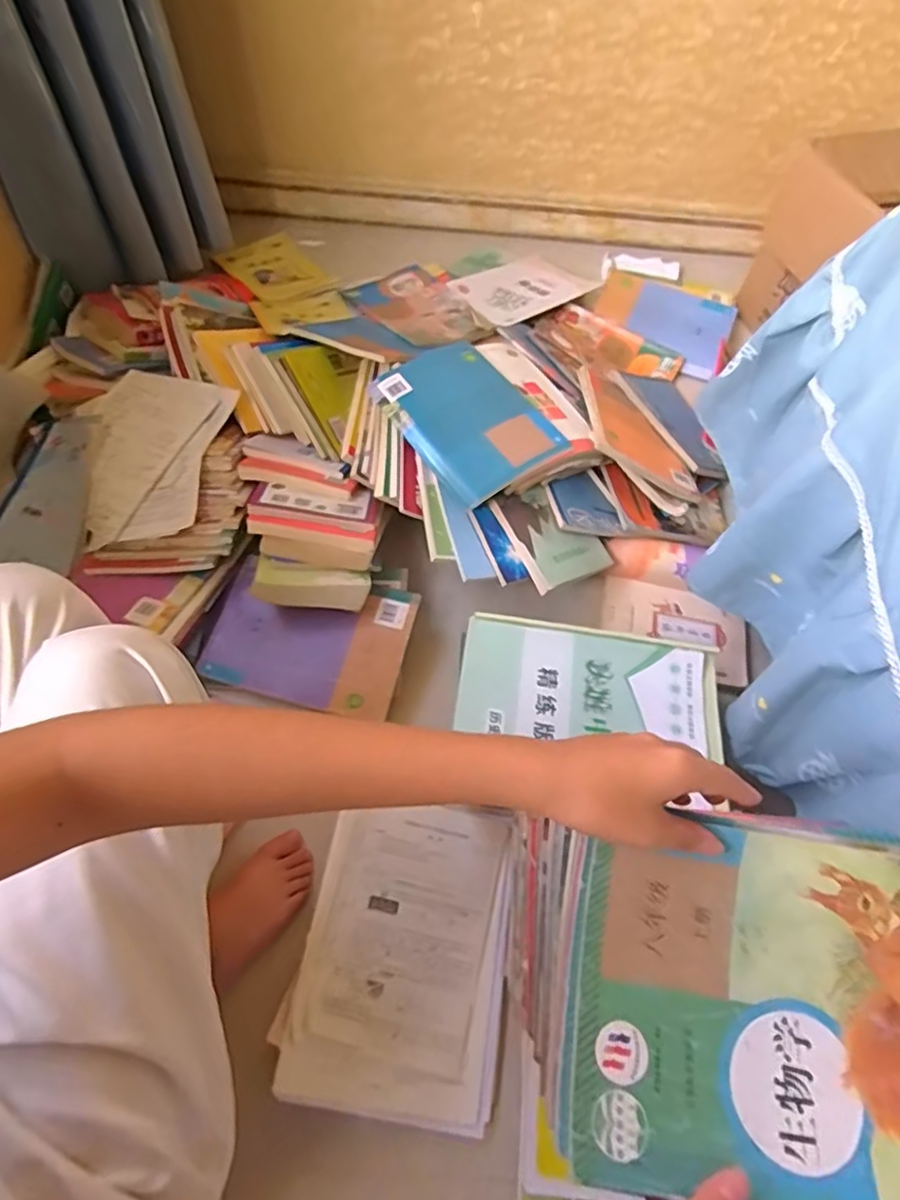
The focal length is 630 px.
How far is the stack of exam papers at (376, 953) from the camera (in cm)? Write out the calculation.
Edge pixels: (392, 809), (392, 1123)
Real size ≈ 34.8 cm
Size in the image = 1123 - 809 = 314 px
Distance = focal length * real size / size in the image = 630 * 34.8 / 314 = 69.8 cm
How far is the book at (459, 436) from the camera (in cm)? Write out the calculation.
Edge pixels: (415, 357), (518, 478)
Real size ≈ 22.5 cm
Size in the image = sqrt((518 - 415)^2 + (478 - 357)^2) = 159 px
Distance = focal length * real size / size in the image = 630 * 22.5 / 159 = 89.2 cm
